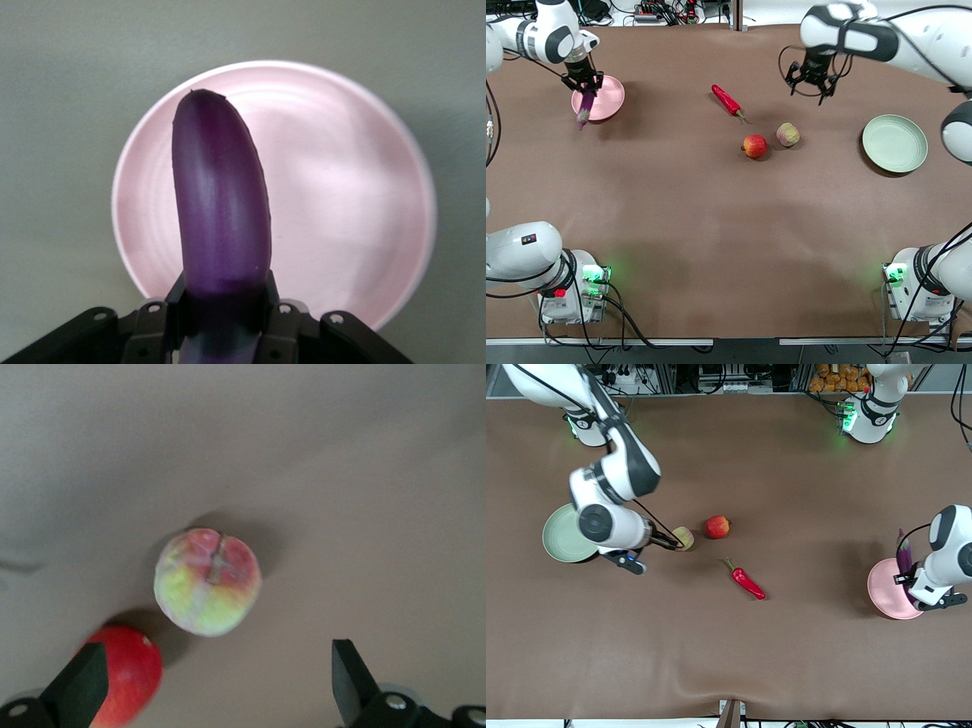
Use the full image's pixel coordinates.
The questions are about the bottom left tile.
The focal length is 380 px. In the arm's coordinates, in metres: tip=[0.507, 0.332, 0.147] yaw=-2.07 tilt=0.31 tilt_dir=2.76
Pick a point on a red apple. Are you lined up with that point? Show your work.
Red apple: at (124, 674)
Spot straight below the gripper: (221, 507)
Error right in the picture ≈ -0.077 m
Error up in the picture ≈ -0.109 m
Picture right, in the arm's axes = (cos(yaw), sin(yaw)) = (cos(-2.07), sin(-2.07)) = (-0.479, -0.878)
Picture up, in the arm's axes = (-sin(yaw), cos(yaw)) = (0.878, -0.479)
Move = error right × picture right + error up × picture up = -0.077 × (-0.479, -0.878) + (-0.109) × (0.878, -0.479) = (-0.059, 0.120) m
Target = tip + move = (0.507, 0.332) + (-0.059, 0.120) = (0.448, 0.452) m
Length of the move = √((-0.059)² + 0.120²) = 0.134 m
Lined up (within 0.02 m)? 0.134 ≥ 0.02, so no
